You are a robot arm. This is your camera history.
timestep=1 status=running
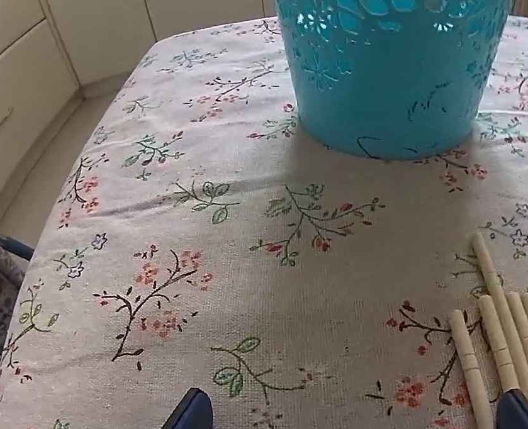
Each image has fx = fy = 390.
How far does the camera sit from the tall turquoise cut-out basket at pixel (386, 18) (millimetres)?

128 mm

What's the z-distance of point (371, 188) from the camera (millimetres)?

173 mm

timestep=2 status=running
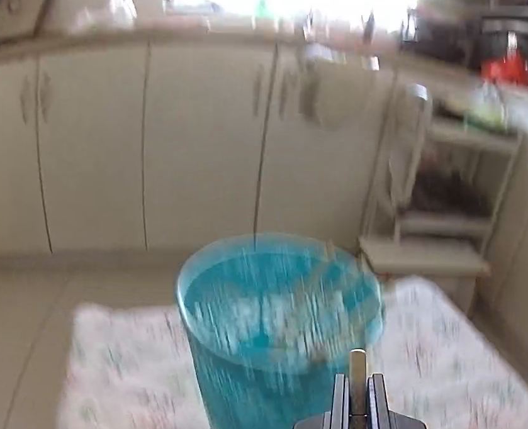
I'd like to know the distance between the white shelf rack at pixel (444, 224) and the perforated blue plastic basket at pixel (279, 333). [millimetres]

915 mm

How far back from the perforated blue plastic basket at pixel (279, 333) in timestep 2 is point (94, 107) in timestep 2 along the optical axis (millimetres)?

778 mm

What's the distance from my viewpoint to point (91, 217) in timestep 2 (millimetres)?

1242 mm

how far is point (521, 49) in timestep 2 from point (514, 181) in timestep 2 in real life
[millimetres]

617 mm

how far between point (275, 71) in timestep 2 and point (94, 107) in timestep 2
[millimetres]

556 mm

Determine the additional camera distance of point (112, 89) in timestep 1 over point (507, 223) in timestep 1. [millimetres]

1221 mm

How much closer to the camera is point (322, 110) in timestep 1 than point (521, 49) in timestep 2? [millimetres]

992 mm

